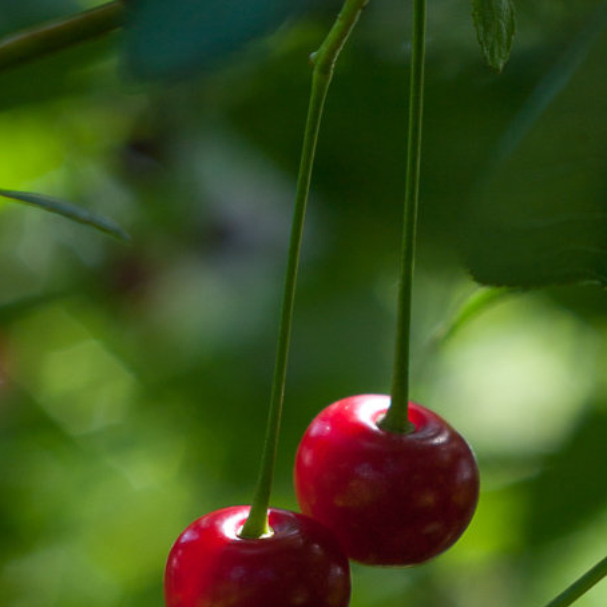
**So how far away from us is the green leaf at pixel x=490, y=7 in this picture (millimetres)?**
It's roughly 200 millimetres from the lens.

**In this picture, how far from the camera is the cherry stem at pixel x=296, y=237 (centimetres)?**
It's 20.6 centimetres away.

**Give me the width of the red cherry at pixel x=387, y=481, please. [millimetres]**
I'd say 21 millimetres.

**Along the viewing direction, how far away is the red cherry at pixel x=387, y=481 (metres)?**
About 0.218 metres.

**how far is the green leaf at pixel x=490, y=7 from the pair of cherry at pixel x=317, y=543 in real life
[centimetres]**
Around 6.1 centimetres.

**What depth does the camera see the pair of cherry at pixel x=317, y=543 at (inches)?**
Depth: 8.5 inches.

